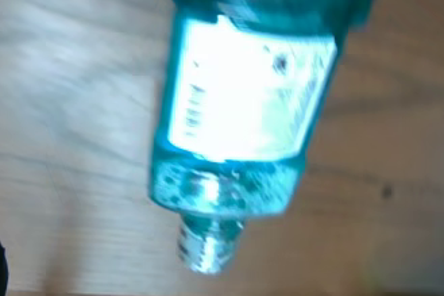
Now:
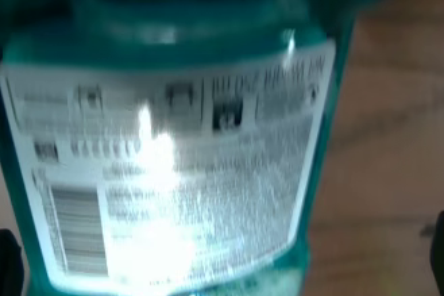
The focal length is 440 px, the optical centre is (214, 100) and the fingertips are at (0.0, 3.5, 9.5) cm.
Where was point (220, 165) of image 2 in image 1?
[272, 91]
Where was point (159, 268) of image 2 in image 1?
[227, 140]
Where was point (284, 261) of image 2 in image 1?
[290, 161]
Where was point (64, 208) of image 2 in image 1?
[191, 96]
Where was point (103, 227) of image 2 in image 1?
[205, 110]
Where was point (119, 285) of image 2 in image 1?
[203, 147]
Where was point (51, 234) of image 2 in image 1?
[179, 109]
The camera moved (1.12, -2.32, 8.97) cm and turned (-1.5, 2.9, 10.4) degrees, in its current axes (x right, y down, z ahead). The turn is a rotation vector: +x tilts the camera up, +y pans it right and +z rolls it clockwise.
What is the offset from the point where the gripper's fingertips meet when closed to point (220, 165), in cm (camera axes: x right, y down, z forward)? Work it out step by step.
In image 1: (272, 91)
Lens distortion: small
With the camera's turn undone = (272, 91) rotated by (1.5, -2.9, -10.4) degrees = (246, 71)
Parallax in y = 71 − 165 = -94 px
Pixels from centre = 71 − 100 = -29 px
Depth = (focal length × move down − pixels from centre × move ahead) / parallax = (440 × (-2.32) − (-29) × 8.97) / (-94) = (-1020.8 − (-260.13)) / (-94) = -760.67 / (-94) = 8.1 cm
Right of the camera = (x − centre x) × depth / focal length = (220 − 214) × 8.1 / 440 = 0.1 cm
Down from the camera = (y − centre y) × depth / focal length = (165 − 100) × 8.1 / 440 = 1.2 cm
Offset = (right, down, depth) − fingertips = (0.1, 1.2, 8.1) − (0.0, 3.5, 9.5) = (0.1, -2.3, -1.4) cm
Would the fingertips close on that exact spot? no
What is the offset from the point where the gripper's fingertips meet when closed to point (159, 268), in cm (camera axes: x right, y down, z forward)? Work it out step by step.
In image 1: (227, 140)
Lens distortion: small
With the camera's turn undone = (227, 140) rotated by (1.5, -2.9, -10.4) degrees = (211, 127)
Parallax in y = 127 − 268 = -141 px
Pixels from centre = 127 − 100 = 27 px
Depth = (focal length × move down − pixels from centre × move ahead) / parallax = (440 × (-2.32) − 27 × 8.97) / (-141) = (-1020.8 − 242.19) / (-141) = -1262.99 / (-141) = 9.0 cm
Right of the camera = (x − centre x) × depth / focal length = (159 − 214) × 9.0 / 440 = -1.1 cm
Down from the camera = (y − centre y) × depth / focal length = (268 − 100) × 9.0 / 440 = 3.4 cm
Offset = (right, down, depth) − fingertips = (-1.1, 3.4, 9.0) − (0.0, 3.5, 9.5) = (-1.1, -0.1, -0.5) cm
Would the fingertips close on that exact spot? yes
